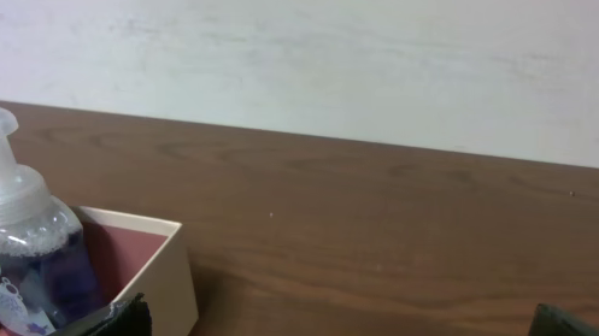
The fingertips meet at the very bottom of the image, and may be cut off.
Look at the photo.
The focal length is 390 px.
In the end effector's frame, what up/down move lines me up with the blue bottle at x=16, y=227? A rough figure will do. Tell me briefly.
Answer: It's 4 cm down.
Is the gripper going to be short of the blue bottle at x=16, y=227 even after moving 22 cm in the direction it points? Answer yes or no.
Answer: no
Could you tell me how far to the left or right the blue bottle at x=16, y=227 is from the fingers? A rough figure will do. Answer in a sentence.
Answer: The left-right offset of the blue bottle at x=16, y=227 with respect to the end effector is 18 cm to the left.
